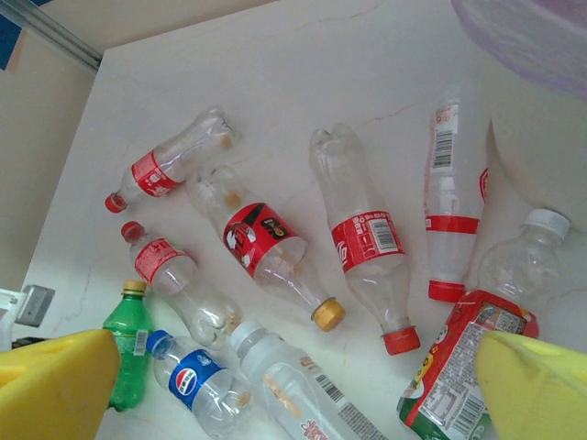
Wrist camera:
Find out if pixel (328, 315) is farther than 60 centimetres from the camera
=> Nope
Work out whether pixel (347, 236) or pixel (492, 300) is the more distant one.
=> pixel (347, 236)
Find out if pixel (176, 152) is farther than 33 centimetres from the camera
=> Yep
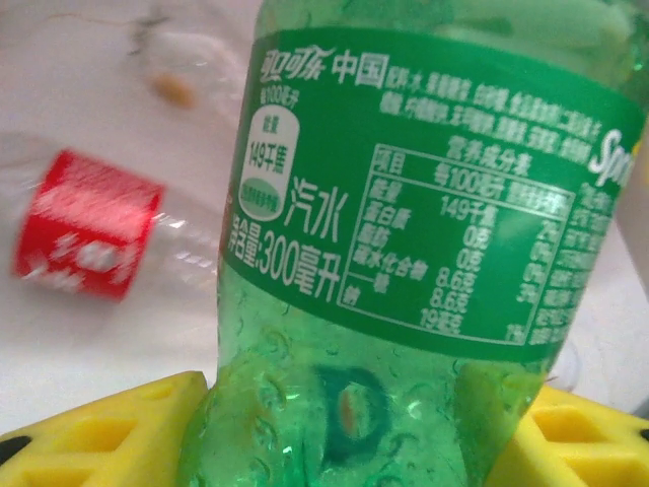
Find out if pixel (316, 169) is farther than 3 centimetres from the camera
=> Yep
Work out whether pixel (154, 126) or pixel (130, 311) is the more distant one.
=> pixel (154, 126)
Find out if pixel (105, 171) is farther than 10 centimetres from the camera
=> Yep
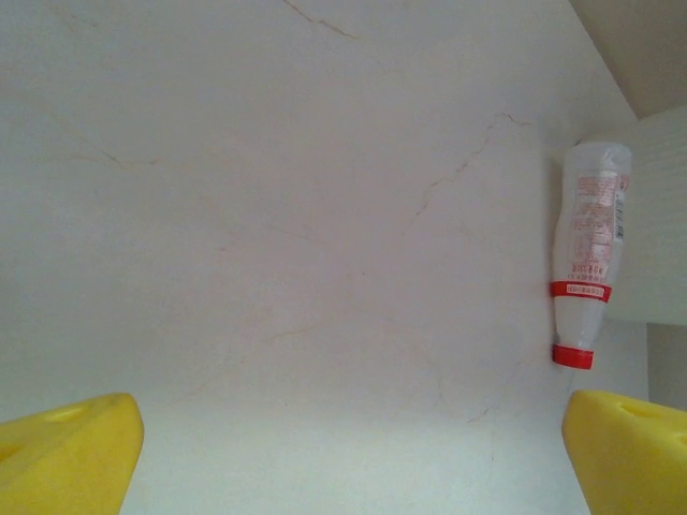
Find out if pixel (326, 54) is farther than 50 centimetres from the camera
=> Nope
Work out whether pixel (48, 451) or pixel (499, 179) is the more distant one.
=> pixel (499, 179)
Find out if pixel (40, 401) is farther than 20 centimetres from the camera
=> Nope
